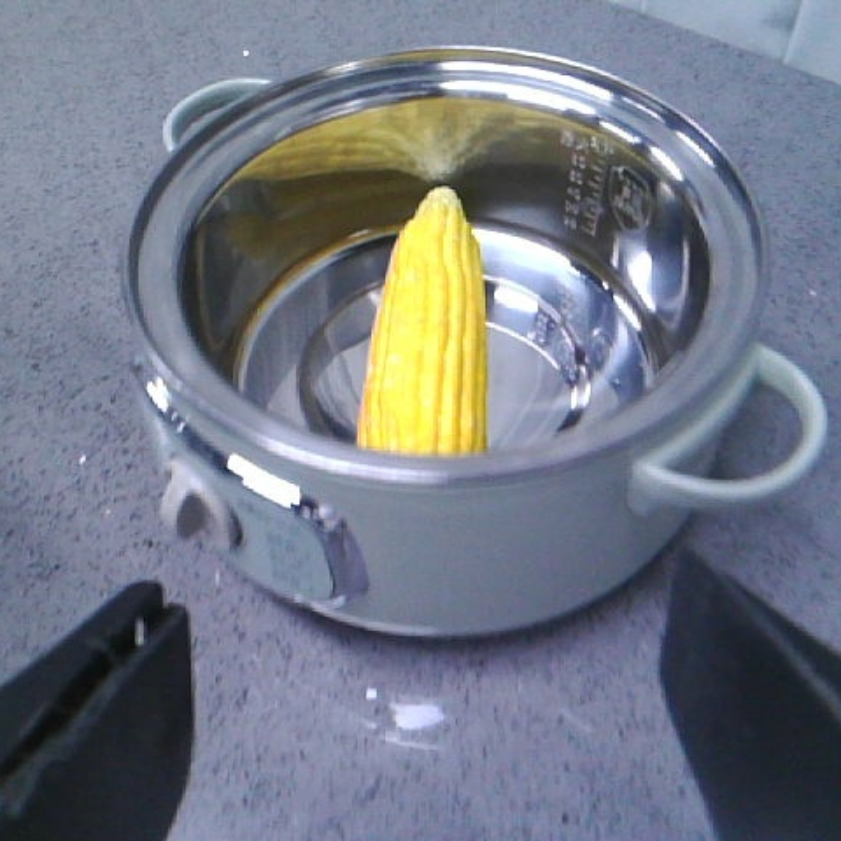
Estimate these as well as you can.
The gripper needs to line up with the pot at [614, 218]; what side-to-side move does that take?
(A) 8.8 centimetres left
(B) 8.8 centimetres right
(B) 8.8 centimetres right
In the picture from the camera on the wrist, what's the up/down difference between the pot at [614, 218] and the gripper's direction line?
1.2 centimetres up
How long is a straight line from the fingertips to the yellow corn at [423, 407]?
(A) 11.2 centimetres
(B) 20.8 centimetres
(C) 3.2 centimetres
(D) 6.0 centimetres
(B) 20.8 centimetres
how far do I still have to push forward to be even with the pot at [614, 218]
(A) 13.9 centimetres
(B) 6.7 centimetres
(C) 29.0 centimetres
(C) 29.0 centimetres
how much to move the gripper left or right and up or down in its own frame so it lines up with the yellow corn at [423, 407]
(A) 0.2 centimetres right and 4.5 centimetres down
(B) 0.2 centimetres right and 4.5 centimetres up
(A) 0.2 centimetres right and 4.5 centimetres down
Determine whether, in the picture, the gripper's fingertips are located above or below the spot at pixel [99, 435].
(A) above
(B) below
(B) below
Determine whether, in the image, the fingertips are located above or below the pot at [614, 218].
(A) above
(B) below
(B) below
